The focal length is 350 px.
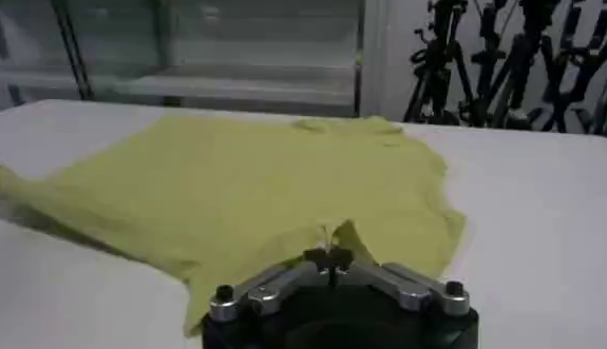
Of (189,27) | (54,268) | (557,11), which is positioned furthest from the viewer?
(189,27)

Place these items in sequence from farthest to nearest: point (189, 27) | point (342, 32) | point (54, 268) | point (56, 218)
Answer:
point (189, 27), point (342, 32), point (56, 218), point (54, 268)

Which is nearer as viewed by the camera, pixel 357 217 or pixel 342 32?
pixel 357 217

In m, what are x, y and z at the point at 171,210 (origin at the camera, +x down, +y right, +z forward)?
(0.041, -0.148, 0.400)

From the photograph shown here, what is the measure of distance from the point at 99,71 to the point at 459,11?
1.205 metres

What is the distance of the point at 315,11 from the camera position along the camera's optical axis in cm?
136.1

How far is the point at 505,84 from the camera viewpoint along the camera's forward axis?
1104 millimetres

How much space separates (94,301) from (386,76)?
4.712 ft

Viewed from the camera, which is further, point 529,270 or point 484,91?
point 484,91

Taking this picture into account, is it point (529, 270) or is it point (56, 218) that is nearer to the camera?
point (529, 270)

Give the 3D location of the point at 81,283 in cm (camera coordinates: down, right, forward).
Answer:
(9.2, -18.8, 30.1)

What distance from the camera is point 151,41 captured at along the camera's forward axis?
4.989 feet

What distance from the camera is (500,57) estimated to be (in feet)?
3.410

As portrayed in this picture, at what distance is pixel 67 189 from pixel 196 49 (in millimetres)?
1277

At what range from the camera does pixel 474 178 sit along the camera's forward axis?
0.454 metres

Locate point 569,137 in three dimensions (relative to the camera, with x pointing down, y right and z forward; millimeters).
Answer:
(-64, 461, 579)

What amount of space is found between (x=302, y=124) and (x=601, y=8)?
1.188m

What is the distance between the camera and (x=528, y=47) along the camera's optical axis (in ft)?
3.422

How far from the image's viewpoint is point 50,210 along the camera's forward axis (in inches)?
14.51

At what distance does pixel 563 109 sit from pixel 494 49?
0.353 metres

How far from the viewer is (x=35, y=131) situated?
0.662 m

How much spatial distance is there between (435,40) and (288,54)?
1.962 ft

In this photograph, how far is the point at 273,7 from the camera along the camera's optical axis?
140.3cm
